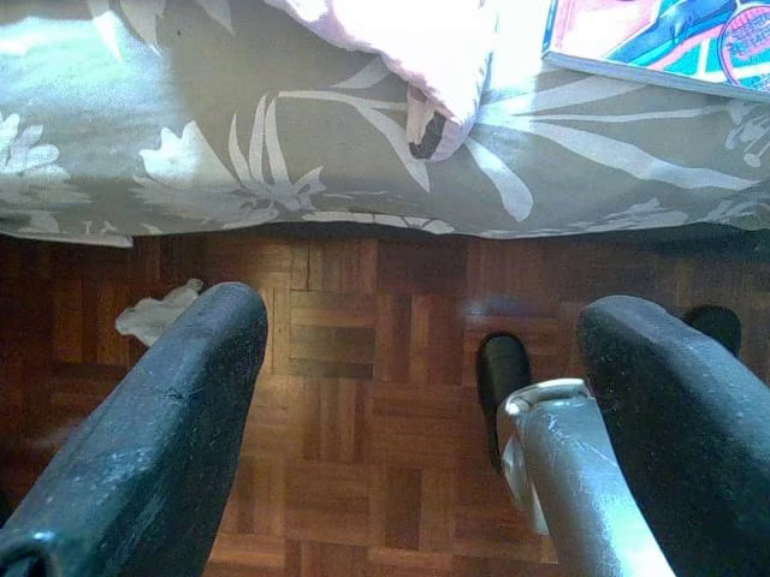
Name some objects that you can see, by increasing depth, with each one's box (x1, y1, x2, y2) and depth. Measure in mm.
pink cloth: [266, 0, 498, 160]; 207 mm
colorful book: [544, 0, 770, 102]; 220 mm
grey floral bedsheet: [0, 0, 770, 245]; 273 mm
black shoe: [682, 305, 741, 356]; 642 mm
black shoe: [476, 333, 532, 474]; 645 mm
white cloth: [116, 279, 203, 346]; 712 mm

